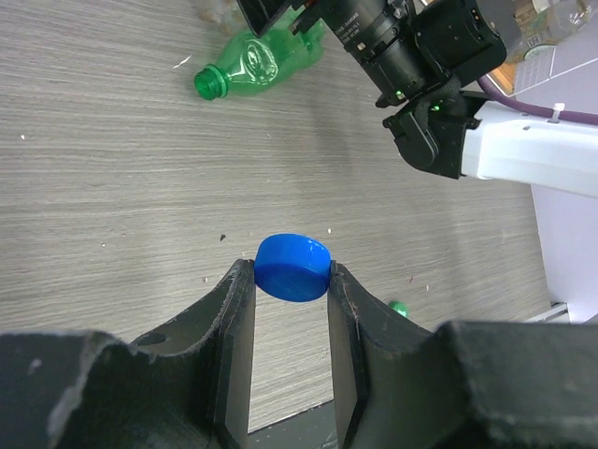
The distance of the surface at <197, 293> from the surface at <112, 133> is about 163mm.
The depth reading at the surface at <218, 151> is 375mm.
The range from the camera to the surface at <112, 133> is 323mm.
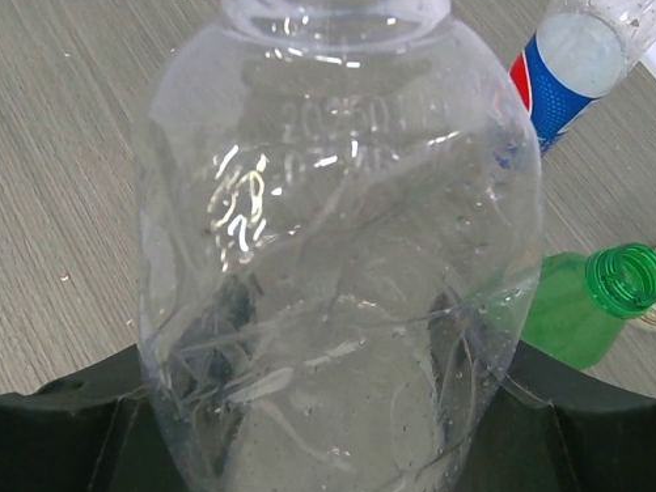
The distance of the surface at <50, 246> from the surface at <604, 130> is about 451mm.
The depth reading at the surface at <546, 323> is 238mm.
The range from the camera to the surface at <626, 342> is 371mm.
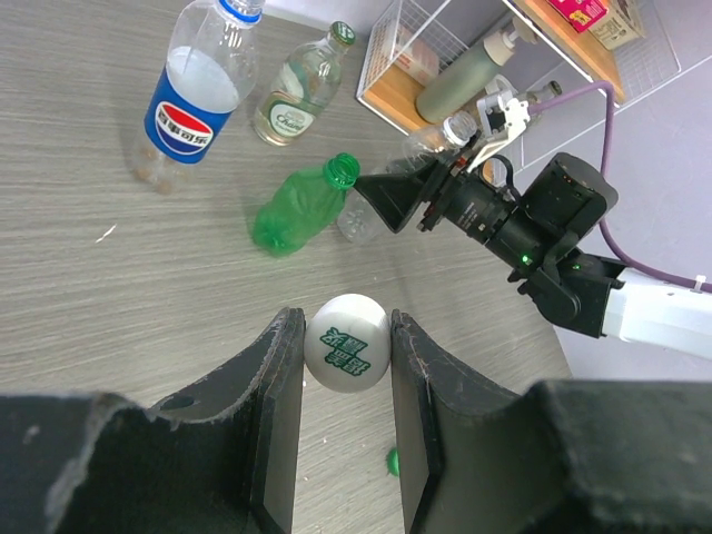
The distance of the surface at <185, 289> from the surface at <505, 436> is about 420mm.
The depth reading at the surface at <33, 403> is 34mm.
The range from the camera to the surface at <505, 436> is 43mm.
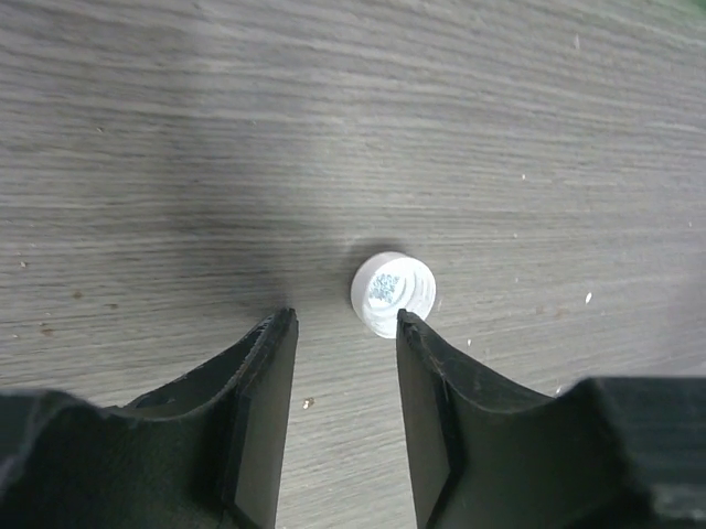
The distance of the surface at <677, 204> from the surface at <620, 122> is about 81mm.
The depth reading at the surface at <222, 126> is 119mm.
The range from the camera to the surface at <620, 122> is 190mm.
